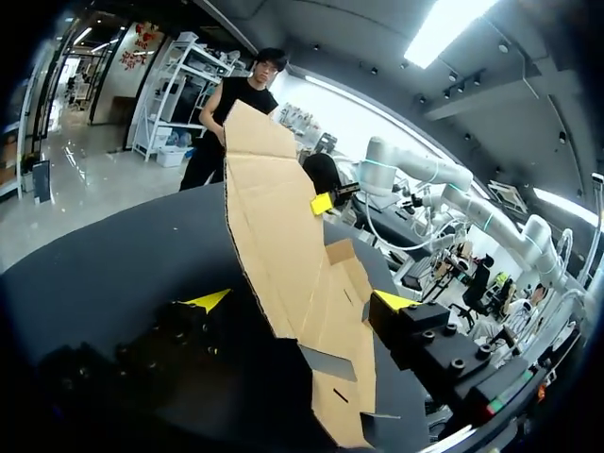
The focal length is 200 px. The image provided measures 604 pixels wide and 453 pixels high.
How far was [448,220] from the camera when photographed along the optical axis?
124.5 centimetres

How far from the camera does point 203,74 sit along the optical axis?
2088 mm

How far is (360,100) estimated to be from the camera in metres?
4.001

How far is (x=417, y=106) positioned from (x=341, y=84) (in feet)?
6.110

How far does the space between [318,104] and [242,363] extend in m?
5.175

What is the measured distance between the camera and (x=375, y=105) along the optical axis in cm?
386.4

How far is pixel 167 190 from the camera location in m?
1.801

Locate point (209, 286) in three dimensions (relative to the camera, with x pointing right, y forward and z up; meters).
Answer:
(-0.143, 0.270, -0.100)

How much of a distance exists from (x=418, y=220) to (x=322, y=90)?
3829 millimetres

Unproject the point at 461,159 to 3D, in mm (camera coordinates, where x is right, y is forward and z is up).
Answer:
(3914, 3632, 1554)

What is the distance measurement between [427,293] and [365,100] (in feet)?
13.654

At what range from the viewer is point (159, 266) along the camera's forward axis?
0.245m

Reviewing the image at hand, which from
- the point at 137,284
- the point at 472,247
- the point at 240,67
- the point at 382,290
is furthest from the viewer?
the point at 472,247

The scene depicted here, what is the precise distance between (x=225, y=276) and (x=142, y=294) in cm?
14.4

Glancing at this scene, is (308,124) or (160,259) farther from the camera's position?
(308,124)

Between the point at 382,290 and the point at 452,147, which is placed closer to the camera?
the point at 382,290

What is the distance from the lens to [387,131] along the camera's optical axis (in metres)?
4.227

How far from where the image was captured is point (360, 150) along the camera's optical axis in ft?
14.659

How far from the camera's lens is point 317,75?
148.65 inches

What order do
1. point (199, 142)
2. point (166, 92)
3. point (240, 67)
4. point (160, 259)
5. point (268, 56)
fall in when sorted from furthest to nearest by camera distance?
point (240, 67), point (166, 92), point (199, 142), point (268, 56), point (160, 259)

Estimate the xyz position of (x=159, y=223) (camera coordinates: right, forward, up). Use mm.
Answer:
(-288, 321, -4)

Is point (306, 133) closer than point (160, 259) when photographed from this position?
No

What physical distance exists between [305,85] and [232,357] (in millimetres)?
5430
